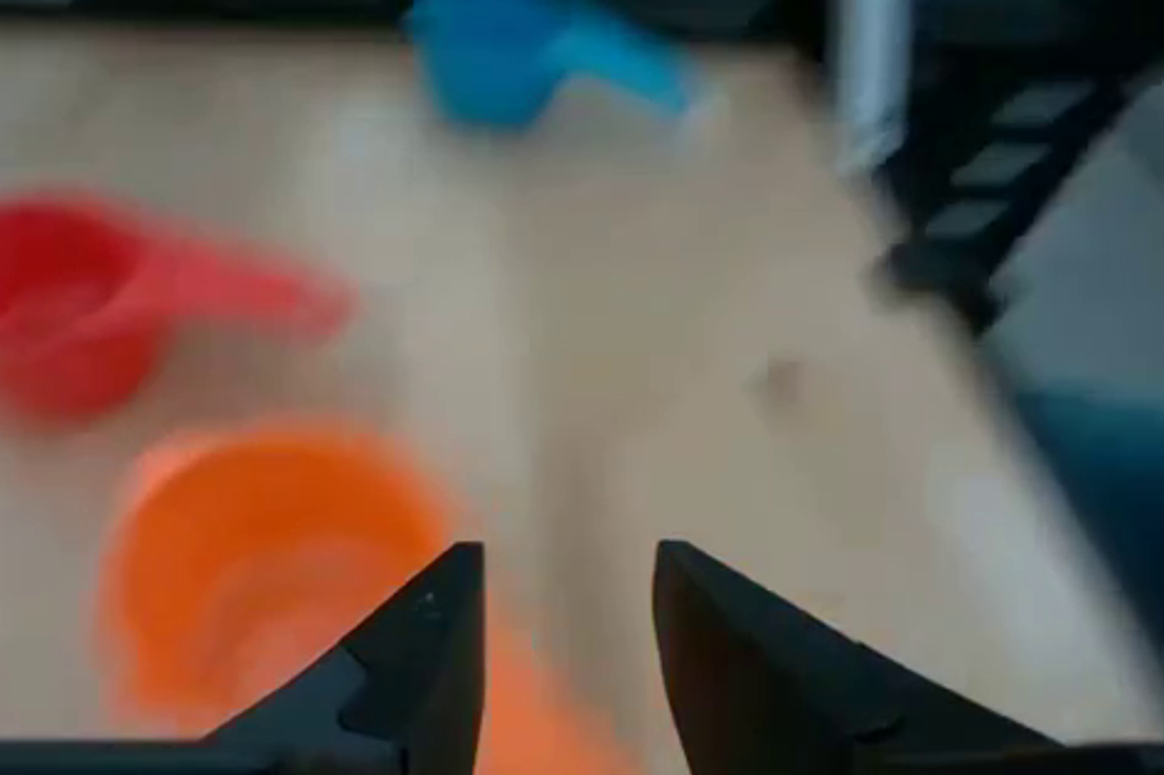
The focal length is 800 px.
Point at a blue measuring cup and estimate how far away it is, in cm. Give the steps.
Position in the image: (500, 47)
Edges: (422, 65), (682, 65)
Apparent size = 682 - 422 = 260 px
Real size ~ 12.9 cm
Distance from the camera = focal length * real size / apparent size = 800 * 12.9 / 260 = 39.7 cm
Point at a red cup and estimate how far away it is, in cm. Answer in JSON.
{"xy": [52, 284], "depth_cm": 27.9}
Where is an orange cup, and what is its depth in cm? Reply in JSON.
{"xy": [286, 520], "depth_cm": 22.9}
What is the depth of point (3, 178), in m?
0.35
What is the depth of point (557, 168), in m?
0.39
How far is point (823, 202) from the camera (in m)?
0.39
